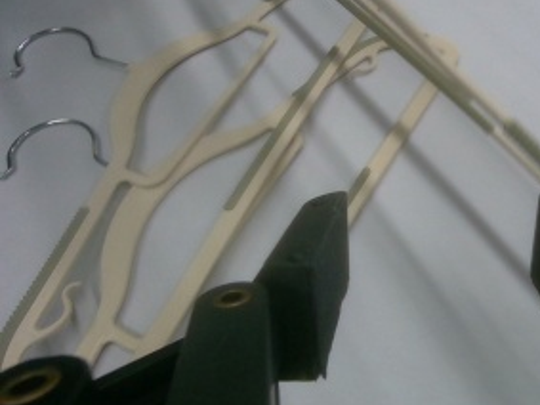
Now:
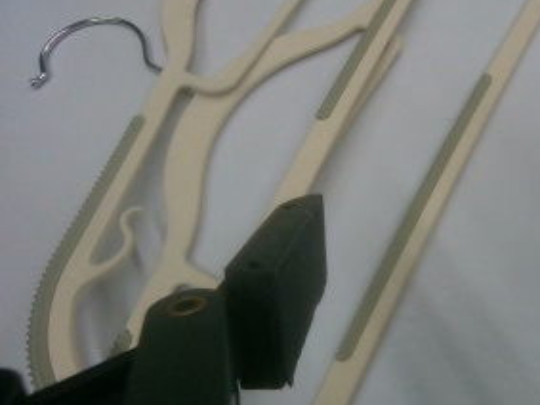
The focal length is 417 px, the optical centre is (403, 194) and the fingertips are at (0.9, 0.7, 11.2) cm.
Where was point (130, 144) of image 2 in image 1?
[76, 229]
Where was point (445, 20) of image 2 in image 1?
[340, 120]
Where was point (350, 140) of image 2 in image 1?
[249, 227]
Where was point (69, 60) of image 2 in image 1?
[32, 156]
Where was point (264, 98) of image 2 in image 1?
[186, 189]
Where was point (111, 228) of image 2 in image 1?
[54, 300]
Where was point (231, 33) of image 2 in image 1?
[166, 134]
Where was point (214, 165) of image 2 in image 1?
[142, 246]
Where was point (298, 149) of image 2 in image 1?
[208, 235]
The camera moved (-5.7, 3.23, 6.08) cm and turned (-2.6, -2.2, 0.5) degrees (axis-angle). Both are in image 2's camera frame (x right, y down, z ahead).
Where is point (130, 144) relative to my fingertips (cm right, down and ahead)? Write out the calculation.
Same point in image 1: (76, 229)
Lens distortion: small
With the camera's turn undone = (76, 229) rotated by (2.6, 2.2, -0.5) degrees = (102, 212)
Disparity in y = 212 - 144 = 68 px
Pixels from centre = 212 - 194 = 18 px
Depth = (focal length × move down - pixels from centre × move ahead) / disparity = (417 × 3.23 - 18 × 6.08) / 68 = (1346.91 - 109.44) / 68 = 1237.47 / 68 = 18.2 cm
Right of the camera ≈ -12.1 cm
Down from the camera ≈ -2.2 cm
Offset = (right, down, depth) - fingertips = (-12.1, -2.2, 18.2) - (0.9, 0.7, 11.2) = (-13.0, -2.9, 7.0) cm
Would closing now pinch that exact spot? no
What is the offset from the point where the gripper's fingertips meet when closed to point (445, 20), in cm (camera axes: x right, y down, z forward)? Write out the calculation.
Same point in image 1: (340, 120)
Lens distortion: small
With the camera's turn undone = (340, 120) rotated by (2.6, 2.2, -0.5) degrees = (355, 101)
Disparity in x = 355 - 445 = -90 px
Pixels from centre = 355 - 403 = -48 px
Depth = (focal length × move right - pixels from centre × move ahead) / disparity = (417 × (-5.7) - (-48) × 6.08) / (-90) = (-2376.9 - (-291.84)) / (-90) = -2085.06 / (-90) = 23.2 cm
Right of the camera = (x - centre x) × depth / focal length = (445 - 403) × 23.2 / 417 = 2.3 cm
Down from the camera = (y - centre y) × depth / focal length = (20 - 194) × 23.2 / 417 = -9.7 cm
Offset = (right, down, depth) - fingertips = (2.3, -9.7, 23.2) - (0.9, 0.7, 11.2) = (1.4, -10.4, 12.0) cm
Would closing now pinch that exact spot? no
